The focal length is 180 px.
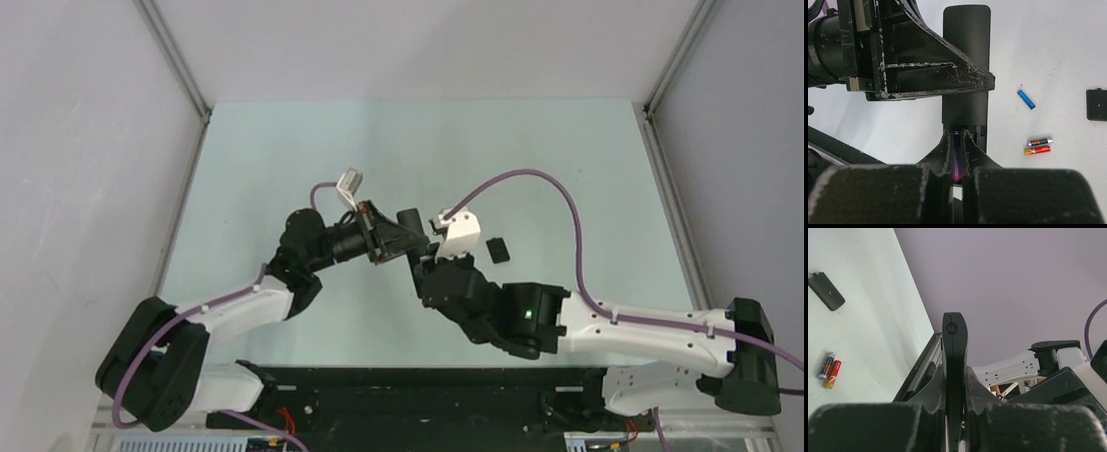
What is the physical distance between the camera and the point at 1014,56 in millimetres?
381

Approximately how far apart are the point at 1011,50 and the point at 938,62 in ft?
0.966

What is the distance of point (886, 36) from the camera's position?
0.441 ft

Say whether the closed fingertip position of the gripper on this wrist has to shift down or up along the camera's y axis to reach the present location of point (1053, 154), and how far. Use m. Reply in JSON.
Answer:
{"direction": "down", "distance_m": 0.056}

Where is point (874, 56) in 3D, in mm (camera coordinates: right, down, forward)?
(-62, -41, 131)

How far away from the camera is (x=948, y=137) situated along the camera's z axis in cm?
12.3

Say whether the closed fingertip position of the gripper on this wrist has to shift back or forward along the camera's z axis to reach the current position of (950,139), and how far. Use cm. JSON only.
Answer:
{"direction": "back", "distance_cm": 3.1}

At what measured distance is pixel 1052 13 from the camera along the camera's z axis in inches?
15.19

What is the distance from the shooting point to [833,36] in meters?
0.137

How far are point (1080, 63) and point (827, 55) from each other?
0.398 meters

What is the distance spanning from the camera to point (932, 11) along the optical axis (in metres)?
0.462

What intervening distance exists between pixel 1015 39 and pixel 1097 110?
0.209 meters

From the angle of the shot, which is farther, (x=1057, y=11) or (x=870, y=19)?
(x=1057, y=11)

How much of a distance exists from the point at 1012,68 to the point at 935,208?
36.5 centimetres

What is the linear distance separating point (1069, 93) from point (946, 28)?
0.959ft

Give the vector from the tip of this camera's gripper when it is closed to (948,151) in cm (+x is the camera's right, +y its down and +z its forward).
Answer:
(-0.5, 0.4, -5.2)

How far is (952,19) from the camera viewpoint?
0.141m

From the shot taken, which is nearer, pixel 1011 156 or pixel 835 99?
pixel 1011 156

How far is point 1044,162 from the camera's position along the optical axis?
32.0cm

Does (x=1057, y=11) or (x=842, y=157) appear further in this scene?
(x=842, y=157)

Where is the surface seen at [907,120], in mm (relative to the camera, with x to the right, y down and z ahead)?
(-113, 17, 400)

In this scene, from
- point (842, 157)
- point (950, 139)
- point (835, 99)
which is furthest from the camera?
point (835, 99)

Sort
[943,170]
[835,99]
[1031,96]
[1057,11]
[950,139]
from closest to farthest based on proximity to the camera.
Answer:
[943,170], [950,139], [1031,96], [1057,11], [835,99]

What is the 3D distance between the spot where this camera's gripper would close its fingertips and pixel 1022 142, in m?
0.224

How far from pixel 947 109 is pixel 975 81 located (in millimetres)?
33

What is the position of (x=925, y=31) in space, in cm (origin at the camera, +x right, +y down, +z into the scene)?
(-2.5, -6.0, 13.3)

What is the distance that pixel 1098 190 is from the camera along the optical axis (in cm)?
29.2
